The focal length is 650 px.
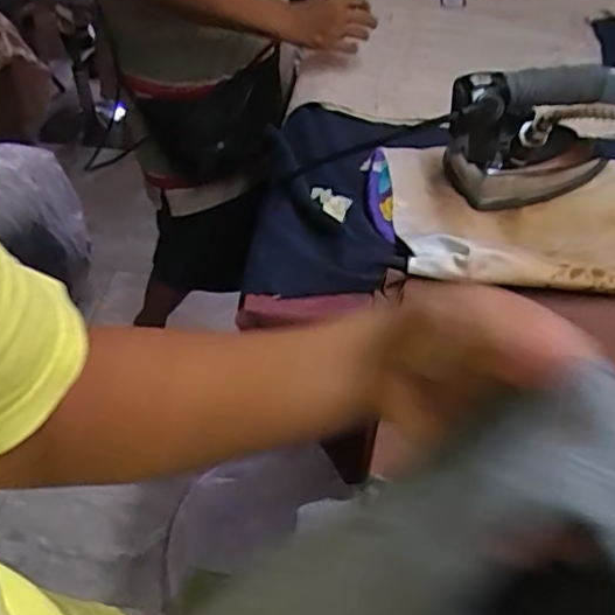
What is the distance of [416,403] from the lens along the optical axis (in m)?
0.266

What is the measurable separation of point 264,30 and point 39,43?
1.836 meters

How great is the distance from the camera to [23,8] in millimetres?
2334

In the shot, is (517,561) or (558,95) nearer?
(517,561)

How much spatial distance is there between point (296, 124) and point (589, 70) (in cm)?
43.6

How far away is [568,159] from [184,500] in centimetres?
92.8

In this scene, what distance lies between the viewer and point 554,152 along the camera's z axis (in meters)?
0.790

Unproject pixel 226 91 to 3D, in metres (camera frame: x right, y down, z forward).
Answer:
(-0.137, -0.366, 1.117)

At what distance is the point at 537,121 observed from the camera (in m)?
0.680

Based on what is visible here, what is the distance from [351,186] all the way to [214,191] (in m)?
0.444

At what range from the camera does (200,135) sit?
3.630ft

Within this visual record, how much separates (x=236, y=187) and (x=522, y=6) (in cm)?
96.1

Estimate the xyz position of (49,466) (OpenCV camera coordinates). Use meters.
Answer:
(-0.134, 0.083, 0.342)

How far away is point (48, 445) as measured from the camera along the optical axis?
0.335 m

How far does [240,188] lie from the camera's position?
1.143 m

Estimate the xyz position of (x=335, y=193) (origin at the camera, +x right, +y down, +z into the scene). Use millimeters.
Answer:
(33, -135, 777)

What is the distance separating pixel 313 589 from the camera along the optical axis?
23.7 cm

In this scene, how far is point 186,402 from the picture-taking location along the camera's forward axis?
319 mm

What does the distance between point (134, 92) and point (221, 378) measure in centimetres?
98.3

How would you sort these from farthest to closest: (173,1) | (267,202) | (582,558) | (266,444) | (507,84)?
1. (173,1)
2. (267,202)
3. (507,84)
4. (266,444)
5. (582,558)

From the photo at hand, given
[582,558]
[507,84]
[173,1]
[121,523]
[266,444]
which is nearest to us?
[582,558]

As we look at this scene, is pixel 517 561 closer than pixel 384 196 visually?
Yes

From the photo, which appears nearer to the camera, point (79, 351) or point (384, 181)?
point (79, 351)
